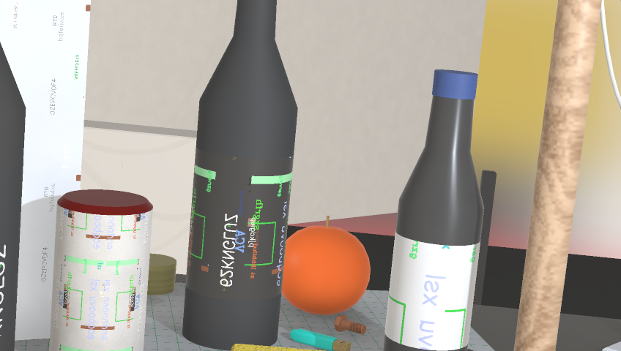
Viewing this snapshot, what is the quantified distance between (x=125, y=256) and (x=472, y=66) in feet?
18.112

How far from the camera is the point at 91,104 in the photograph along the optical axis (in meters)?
4.561

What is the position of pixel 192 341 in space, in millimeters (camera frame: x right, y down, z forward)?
(-92, 129, 882)

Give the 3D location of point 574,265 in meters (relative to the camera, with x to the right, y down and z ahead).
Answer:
(1.188, 0.407, 5.128)

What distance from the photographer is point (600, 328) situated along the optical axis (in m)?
1.027

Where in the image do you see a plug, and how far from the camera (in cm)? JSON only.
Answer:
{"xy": [319, 340], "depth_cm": 89.3}

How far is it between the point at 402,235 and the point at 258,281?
135mm

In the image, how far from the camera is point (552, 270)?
72.7 cm

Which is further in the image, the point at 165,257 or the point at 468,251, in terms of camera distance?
the point at 165,257

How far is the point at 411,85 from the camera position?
19.200 feet

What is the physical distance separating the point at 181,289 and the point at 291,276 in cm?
12.1

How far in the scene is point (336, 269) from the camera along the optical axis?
3.113ft

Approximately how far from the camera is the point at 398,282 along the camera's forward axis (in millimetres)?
796

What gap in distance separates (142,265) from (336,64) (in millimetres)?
4711

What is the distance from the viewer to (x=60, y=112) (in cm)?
83.0

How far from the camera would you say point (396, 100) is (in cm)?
579.8

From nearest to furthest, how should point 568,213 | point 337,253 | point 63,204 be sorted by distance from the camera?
point 568,213
point 63,204
point 337,253

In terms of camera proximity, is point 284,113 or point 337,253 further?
point 337,253
